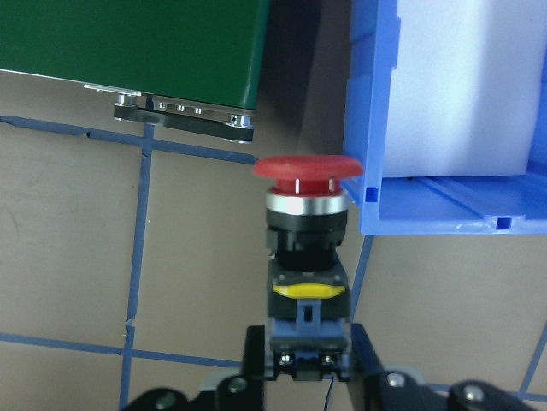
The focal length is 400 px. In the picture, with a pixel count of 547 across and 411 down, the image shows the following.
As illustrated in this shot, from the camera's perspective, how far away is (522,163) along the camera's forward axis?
37.6cm

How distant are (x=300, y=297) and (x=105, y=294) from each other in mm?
362

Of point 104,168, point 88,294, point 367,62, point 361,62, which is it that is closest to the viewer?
point 367,62

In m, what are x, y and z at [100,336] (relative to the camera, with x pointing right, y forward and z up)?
(-0.197, 0.446, -0.147)

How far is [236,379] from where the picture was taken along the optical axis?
11.4 centimetres

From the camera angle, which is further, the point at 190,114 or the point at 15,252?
the point at 15,252

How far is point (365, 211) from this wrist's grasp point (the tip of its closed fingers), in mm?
132

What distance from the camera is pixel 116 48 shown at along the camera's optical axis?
0.981 feet

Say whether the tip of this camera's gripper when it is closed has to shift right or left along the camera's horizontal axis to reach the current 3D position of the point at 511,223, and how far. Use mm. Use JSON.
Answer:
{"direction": "right", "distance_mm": 153}

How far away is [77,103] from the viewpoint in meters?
0.378

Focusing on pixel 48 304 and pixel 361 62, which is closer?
pixel 361 62

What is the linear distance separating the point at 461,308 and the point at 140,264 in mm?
360

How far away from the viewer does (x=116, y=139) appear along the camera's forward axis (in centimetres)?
38.9

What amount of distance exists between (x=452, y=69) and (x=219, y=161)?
0.231 metres

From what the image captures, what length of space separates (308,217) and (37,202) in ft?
1.216

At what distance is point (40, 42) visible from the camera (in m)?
0.296

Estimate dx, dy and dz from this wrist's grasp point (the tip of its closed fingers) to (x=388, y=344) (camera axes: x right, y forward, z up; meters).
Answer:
(0.119, 0.300, -0.103)

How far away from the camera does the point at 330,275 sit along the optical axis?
13.5 cm

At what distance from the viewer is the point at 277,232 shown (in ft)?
0.450

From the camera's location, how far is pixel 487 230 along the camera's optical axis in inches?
10.92

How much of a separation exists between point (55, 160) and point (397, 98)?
13.11 inches

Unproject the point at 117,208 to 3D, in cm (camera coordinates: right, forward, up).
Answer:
(-16.2, 40.7, -0.3)

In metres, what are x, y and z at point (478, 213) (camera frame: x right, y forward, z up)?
(0.145, 0.284, -0.006)

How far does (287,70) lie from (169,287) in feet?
0.843

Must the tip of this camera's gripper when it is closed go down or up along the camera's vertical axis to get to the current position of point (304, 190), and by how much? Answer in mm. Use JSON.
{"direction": "up", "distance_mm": 63}

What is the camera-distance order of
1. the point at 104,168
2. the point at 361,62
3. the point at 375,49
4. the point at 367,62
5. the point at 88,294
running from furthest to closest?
the point at 88,294
the point at 104,168
the point at 361,62
the point at 367,62
the point at 375,49

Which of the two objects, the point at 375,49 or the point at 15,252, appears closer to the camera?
the point at 375,49
